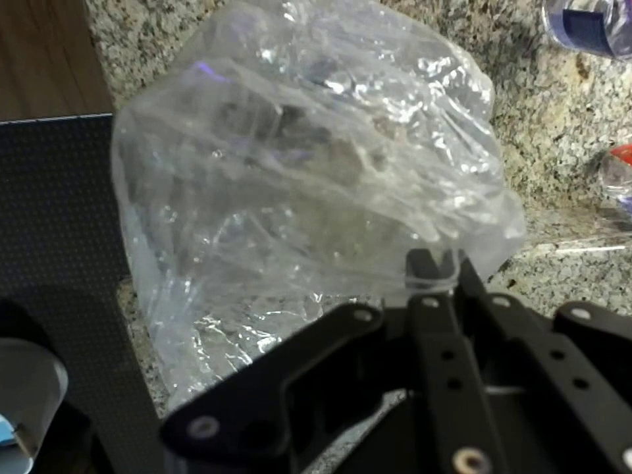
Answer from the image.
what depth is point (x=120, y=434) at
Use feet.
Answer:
7 feet
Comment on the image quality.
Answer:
The image is a little soft, with bright glare on the shiny plastic.
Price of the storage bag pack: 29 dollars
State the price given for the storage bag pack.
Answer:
29 dollars
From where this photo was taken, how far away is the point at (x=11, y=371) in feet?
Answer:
5 feet
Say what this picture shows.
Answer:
A black gripper reaches toward a crumpled clear plastic bag on a speckled stone countertop.
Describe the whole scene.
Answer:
A crumpled, see-through plastic bag lies on a speckled stone surface, with a black gripper at the bottom of the view. A dark textured panel and a pale rounded object are on the left, and parts of clear plastic items, one with a dark blue band and one with a red part, show at the right edge.
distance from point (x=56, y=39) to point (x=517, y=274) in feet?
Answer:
4 feet
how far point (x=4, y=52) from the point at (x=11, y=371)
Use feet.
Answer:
3 feet
